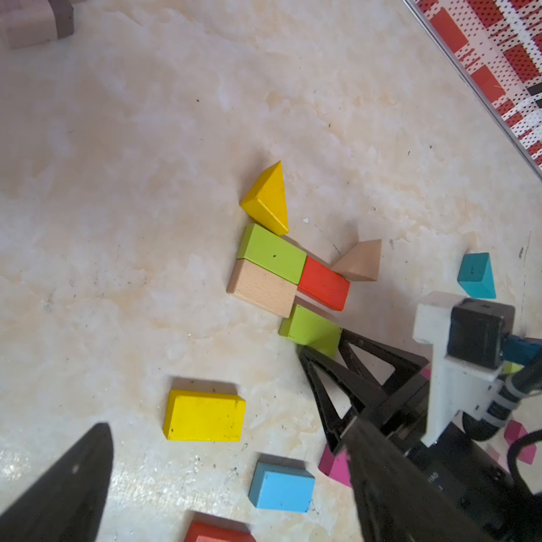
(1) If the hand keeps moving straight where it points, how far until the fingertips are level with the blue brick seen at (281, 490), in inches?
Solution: 3.5 inches
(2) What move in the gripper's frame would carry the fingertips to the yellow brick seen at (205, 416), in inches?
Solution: left: 0.7 inches, down: 4.3 inches and forward: 3.8 inches
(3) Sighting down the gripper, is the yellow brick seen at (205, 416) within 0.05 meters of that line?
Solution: nope
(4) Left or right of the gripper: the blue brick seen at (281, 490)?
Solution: right
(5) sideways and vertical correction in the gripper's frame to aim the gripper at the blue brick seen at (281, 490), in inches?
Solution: right: 1.7 inches and down: 7.4 inches
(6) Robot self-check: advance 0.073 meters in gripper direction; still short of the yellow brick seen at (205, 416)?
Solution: yep
